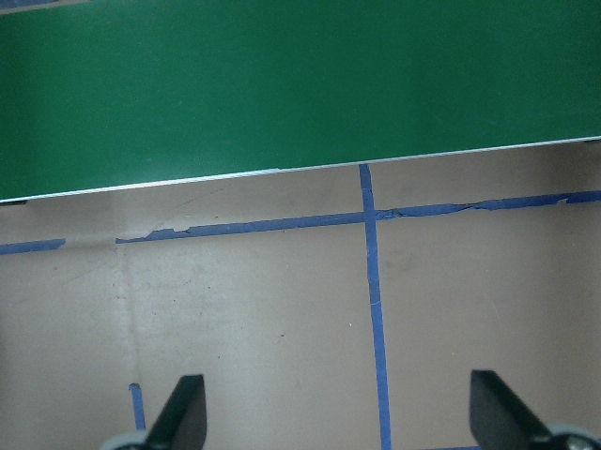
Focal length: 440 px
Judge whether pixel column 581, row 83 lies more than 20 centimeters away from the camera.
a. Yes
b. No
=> a
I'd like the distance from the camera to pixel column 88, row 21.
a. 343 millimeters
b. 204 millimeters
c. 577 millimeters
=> a
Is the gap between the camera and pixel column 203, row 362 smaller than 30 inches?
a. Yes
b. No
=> a
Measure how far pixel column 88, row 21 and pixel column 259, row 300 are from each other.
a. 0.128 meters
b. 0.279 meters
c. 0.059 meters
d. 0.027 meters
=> b
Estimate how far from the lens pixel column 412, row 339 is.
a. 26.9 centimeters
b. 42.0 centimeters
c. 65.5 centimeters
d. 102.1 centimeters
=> b
